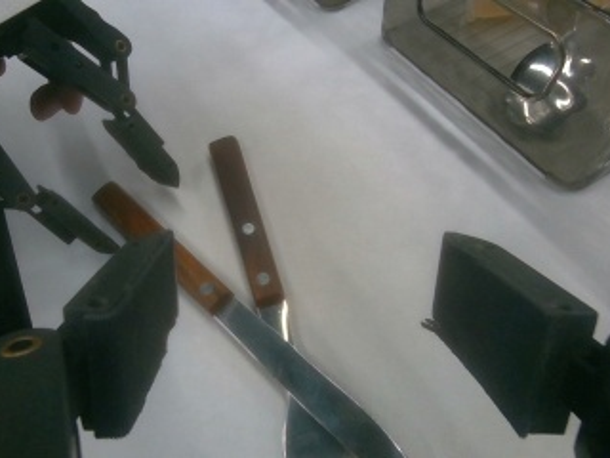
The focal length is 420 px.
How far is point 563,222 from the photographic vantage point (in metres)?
0.198

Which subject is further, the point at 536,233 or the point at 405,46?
the point at 405,46

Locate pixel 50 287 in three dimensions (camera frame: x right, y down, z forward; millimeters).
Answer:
(-126, 29, 194)

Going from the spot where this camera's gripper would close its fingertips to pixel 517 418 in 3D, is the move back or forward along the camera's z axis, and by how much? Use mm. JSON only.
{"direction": "back", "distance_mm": 36}

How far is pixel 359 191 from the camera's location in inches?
8.37

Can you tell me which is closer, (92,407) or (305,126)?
(92,407)

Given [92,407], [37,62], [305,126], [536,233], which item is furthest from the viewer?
[305,126]

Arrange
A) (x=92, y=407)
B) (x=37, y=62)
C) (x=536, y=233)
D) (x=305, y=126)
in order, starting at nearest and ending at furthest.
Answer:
(x=92, y=407) < (x=37, y=62) < (x=536, y=233) < (x=305, y=126)

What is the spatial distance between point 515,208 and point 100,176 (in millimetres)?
218

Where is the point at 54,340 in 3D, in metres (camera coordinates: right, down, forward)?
(-0.039, 0.017, 0.061)

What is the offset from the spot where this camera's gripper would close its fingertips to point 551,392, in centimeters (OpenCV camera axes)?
(4.2, 2.1, -4.0)

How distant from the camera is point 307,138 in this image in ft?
0.763

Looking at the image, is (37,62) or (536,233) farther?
(536,233)

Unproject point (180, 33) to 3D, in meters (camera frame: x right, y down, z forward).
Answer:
(-0.089, -0.140, 0.288)

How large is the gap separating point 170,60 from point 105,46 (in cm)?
11.3

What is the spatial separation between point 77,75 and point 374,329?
162 mm

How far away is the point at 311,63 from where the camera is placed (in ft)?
0.864

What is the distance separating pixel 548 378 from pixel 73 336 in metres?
0.078

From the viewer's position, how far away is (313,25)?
282 millimetres

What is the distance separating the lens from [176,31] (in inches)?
11.40

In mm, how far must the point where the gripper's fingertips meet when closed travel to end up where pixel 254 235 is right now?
83

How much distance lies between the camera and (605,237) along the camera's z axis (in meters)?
0.193

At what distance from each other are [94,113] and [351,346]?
0.212 meters

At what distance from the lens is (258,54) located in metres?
0.271

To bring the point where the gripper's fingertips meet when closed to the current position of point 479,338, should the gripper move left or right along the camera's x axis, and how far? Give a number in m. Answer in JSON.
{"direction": "right", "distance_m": 0.036}

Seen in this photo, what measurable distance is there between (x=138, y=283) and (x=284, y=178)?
0.501 ft

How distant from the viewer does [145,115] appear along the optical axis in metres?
0.250
